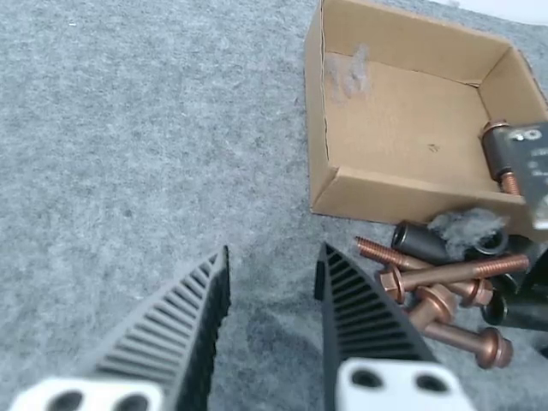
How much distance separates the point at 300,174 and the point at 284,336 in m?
0.096

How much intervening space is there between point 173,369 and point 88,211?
133 mm

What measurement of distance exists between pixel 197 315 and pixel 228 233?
0.101 m

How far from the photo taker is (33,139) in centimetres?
20.5

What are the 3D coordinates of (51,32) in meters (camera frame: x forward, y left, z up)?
(0.256, 0.147, 0.116)

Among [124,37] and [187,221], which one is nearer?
[187,221]

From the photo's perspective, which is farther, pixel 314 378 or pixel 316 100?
pixel 316 100

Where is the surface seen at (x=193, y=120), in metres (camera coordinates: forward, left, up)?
(0.237, 0.049, 0.053)

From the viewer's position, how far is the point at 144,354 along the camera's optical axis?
8.3 cm

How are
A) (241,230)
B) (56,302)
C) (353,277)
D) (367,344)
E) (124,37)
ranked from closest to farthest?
(367,344), (353,277), (56,302), (241,230), (124,37)

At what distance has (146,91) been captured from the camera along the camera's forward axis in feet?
0.797

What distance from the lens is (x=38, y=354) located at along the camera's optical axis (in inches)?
5.94

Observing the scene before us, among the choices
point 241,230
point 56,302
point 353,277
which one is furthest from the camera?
point 241,230

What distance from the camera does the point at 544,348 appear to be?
19.5cm

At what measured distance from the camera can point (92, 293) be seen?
16.8 cm

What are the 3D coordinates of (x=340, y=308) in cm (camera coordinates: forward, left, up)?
(10.1, -1.8, -2.7)

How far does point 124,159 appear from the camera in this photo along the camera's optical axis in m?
0.210

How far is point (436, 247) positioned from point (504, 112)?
156 mm

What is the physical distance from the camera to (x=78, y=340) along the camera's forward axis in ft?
0.513

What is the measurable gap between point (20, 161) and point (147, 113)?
7.2 centimetres

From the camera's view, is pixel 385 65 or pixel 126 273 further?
pixel 385 65

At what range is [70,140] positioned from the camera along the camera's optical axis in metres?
0.210

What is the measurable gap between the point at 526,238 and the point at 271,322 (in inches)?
6.25
